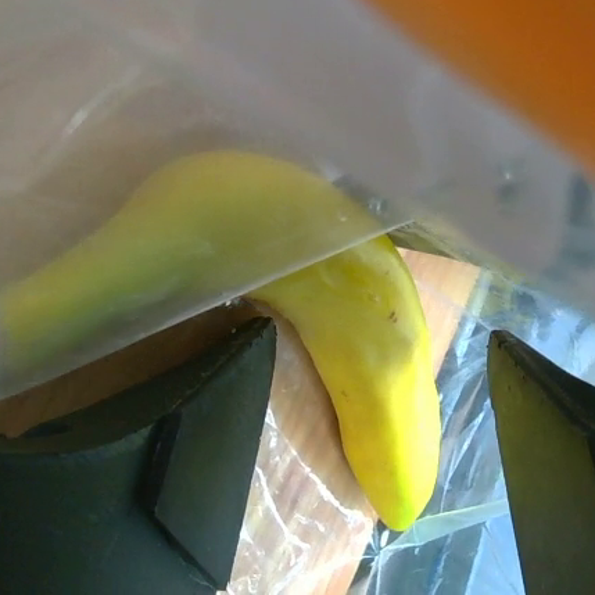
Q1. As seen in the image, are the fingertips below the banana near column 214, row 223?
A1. yes

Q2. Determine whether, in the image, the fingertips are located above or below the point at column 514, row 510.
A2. above

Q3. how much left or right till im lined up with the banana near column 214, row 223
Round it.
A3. 0.04 meters to the left

